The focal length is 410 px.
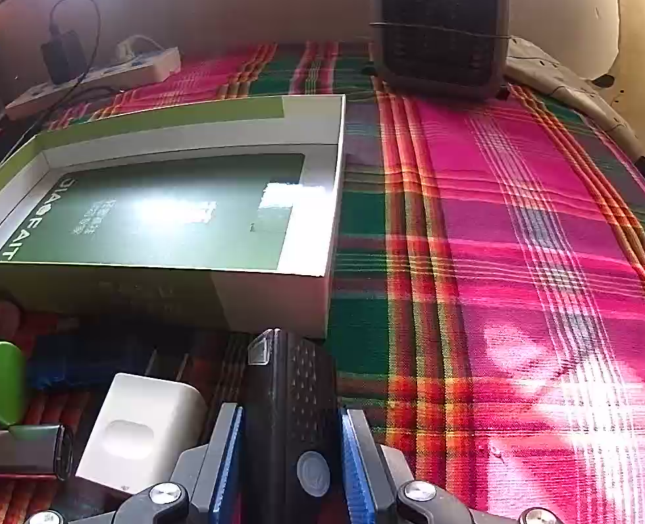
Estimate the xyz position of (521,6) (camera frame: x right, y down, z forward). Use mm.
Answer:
(257, -332, 395)

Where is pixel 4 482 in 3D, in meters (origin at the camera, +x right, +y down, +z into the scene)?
(-0.122, 0.082, 0.103)

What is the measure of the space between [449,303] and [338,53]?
14.84 inches

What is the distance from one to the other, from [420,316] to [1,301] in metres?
0.19

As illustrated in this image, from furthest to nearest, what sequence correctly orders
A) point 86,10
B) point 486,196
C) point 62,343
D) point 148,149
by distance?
1. point 86,10
2. point 148,149
3. point 486,196
4. point 62,343

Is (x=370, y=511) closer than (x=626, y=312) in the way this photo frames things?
Yes

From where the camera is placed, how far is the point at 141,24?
46.2 cm

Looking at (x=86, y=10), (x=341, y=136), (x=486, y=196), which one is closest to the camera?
(x=341, y=136)

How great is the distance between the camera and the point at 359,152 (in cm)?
25.0

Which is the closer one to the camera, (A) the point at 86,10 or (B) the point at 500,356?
(B) the point at 500,356

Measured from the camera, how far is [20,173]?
0.24 meters

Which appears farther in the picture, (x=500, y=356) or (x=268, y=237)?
(x=268, y=237)

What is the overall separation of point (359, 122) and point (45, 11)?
0.55 meters

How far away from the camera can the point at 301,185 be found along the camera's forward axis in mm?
219

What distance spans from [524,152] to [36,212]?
0.34 m

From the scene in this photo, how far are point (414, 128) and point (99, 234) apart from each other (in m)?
0.22

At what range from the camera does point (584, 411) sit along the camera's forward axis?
12.2 centimetres

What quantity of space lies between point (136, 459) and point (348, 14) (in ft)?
1.71

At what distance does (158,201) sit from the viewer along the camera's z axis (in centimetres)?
21.9

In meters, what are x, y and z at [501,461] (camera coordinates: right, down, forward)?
(0.060, 0.063, 0.112)

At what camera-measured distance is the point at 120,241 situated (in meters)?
0.20

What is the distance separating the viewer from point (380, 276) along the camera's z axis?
172 millimetres

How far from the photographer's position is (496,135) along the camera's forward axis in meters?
0.28
